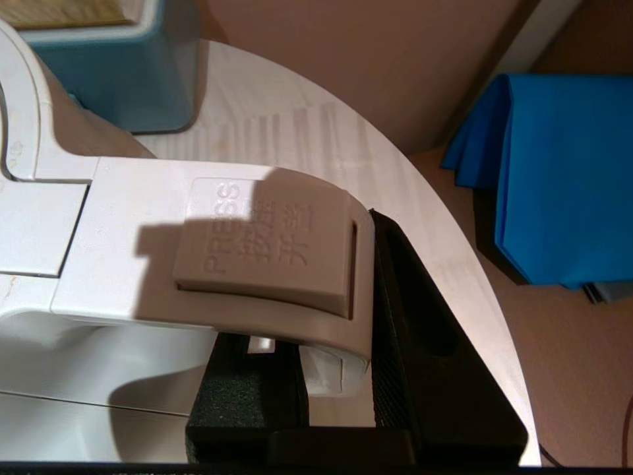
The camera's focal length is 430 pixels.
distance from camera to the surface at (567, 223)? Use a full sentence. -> The surface at (567, 223) has a depth from the camera of 50 centimeters.
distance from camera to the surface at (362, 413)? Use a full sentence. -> The surface at (362, 413) has a depth from the camera of 23 centimeters.
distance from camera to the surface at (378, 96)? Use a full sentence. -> The surface at (378, 96) has a depth from the camera of 57 centimeters.
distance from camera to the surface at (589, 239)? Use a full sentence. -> The surface at (589, 239) has a depth from the camera of 51 centimeters.
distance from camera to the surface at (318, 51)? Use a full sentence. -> The surface at (318, 51) has a depth from the camera of 46 centimeters.
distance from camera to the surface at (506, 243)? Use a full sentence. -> The surface at (506, 243) has a depth from the camera of 49 centimeters.
